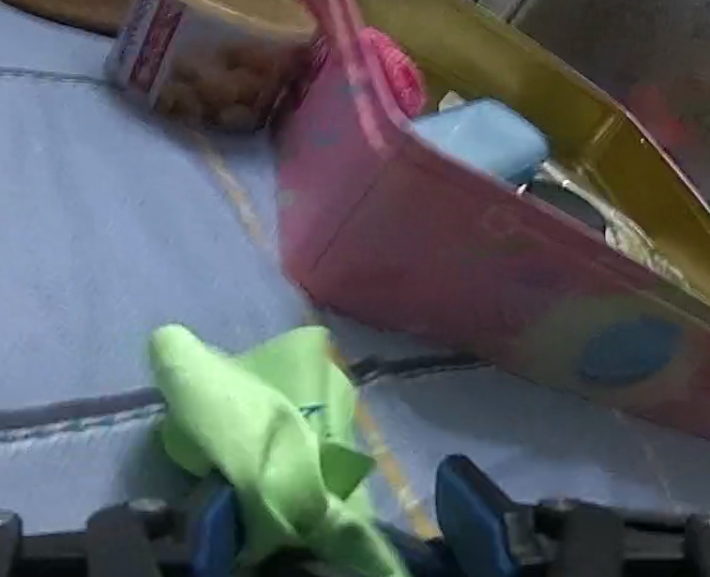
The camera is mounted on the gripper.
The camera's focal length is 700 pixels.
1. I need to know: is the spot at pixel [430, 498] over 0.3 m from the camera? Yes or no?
No
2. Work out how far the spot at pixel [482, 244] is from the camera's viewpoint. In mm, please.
227 mm
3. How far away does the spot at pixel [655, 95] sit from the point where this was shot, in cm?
57.7 cm
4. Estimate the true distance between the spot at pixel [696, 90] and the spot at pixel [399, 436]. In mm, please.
497 mm
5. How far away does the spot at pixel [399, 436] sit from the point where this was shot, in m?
0.211 m
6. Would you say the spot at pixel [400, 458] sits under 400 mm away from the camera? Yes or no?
Yes
